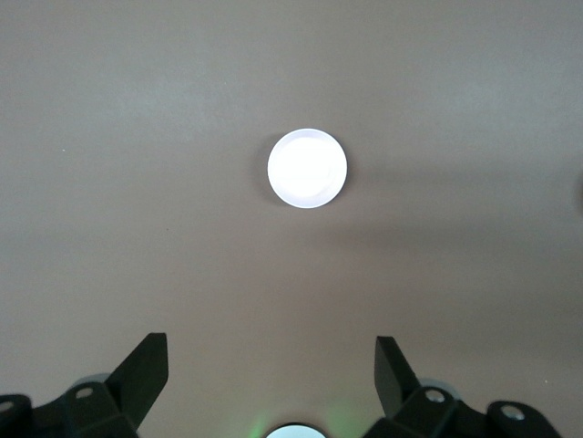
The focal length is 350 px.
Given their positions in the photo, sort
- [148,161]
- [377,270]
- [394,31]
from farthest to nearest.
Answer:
[377,270] → [148,161] → [394,31]

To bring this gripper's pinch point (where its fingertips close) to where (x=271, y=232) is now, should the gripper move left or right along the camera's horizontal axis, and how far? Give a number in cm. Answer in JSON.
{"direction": "left", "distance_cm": 2.8}

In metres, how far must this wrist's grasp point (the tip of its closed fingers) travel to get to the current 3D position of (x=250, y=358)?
0.53

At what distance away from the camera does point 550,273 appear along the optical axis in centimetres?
61.3

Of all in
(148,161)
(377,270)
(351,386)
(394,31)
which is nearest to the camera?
(394,31)

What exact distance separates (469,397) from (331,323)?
0.31 metres

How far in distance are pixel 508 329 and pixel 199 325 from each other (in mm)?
563

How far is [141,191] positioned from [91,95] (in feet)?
0.54

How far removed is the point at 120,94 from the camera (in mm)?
549

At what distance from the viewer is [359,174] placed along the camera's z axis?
0.58 m

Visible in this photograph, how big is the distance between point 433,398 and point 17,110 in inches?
27.39

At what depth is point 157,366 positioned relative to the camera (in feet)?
0.46

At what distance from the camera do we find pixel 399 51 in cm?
53.6

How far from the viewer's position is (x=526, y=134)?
22.15 inches

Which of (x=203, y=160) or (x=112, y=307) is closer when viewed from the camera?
(x=203, y=160)

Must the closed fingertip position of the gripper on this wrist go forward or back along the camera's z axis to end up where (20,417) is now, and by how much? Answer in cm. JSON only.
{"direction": "back", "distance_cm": 6.9}

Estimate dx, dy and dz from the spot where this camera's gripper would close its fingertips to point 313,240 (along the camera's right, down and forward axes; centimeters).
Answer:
(4.3, -3.3, 43.8)

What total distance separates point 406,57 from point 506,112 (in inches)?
7.19

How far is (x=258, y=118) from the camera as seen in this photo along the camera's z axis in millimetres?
558

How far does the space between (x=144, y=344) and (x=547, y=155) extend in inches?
25.95

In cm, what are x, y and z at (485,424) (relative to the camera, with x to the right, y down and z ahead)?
(5.4, 5.6, 9.8)

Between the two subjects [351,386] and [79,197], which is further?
[351,386]

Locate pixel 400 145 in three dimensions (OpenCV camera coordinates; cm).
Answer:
(17.1, -12.4, 56.7)

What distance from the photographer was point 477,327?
2.086 ft

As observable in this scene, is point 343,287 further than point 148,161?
Yes

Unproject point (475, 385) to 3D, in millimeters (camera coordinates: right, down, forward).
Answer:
(344, 307, 662)

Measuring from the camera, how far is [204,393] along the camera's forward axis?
671 millimetres
